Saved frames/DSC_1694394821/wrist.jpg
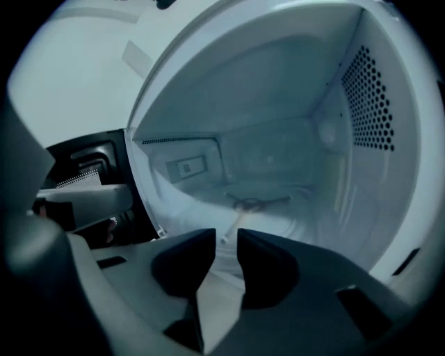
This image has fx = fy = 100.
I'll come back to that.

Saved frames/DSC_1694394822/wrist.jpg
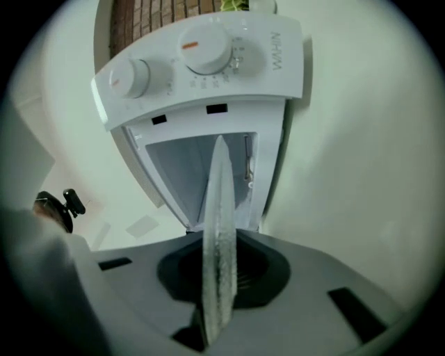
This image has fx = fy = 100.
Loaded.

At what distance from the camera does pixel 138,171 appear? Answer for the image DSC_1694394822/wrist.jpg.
~53.5cm.

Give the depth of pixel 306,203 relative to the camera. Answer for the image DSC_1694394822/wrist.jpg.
~10.5cm.

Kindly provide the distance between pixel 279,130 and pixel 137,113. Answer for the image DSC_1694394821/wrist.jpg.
~30.0cm.

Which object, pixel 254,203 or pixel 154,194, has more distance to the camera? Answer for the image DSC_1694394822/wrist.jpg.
Pixel 154,194.

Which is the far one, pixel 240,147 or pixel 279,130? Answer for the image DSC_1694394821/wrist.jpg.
Pixel 240,147.

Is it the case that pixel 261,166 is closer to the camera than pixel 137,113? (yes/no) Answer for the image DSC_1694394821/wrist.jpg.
No.

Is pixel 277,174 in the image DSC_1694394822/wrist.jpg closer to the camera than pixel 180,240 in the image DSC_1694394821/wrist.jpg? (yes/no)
No.

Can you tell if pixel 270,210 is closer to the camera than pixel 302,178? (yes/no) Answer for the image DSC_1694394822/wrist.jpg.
No.

